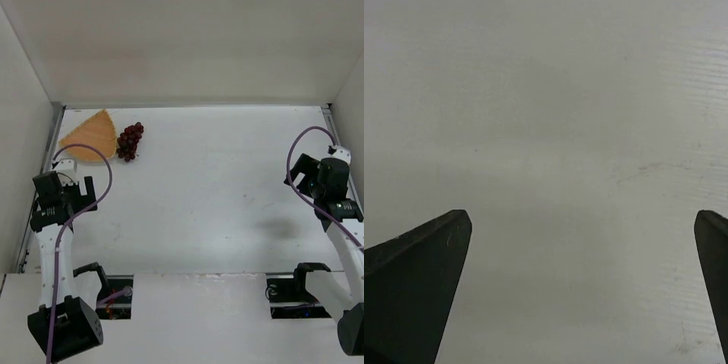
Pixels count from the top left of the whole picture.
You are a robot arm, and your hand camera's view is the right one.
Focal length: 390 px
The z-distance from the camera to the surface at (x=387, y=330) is 0.097 m.
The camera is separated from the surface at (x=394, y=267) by 0.100 m.
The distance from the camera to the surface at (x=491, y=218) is 0.273 m.
